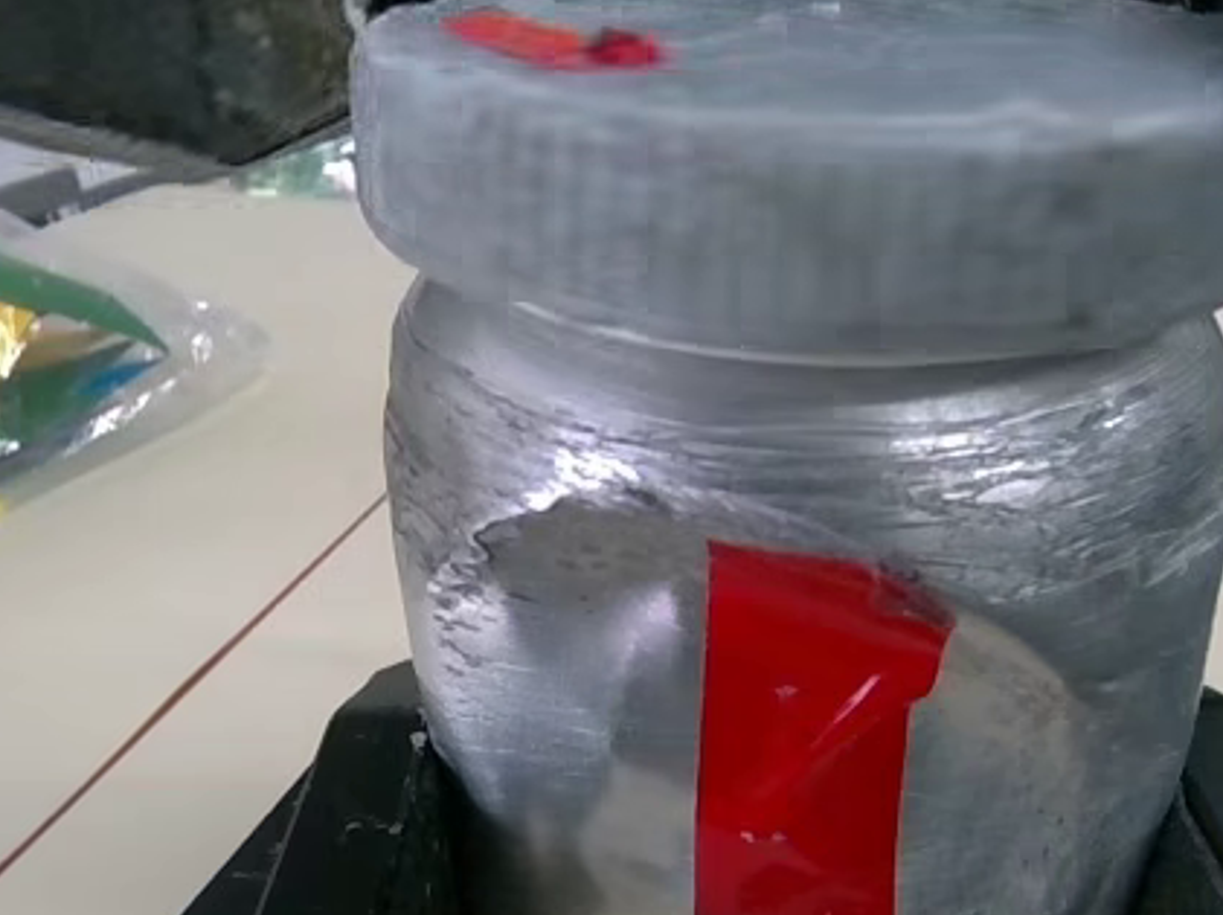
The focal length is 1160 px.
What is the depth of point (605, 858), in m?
0.066
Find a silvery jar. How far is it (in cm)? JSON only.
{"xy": [823, 756], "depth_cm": 5.9}
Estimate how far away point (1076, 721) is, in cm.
6.1
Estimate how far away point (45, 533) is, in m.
0.382
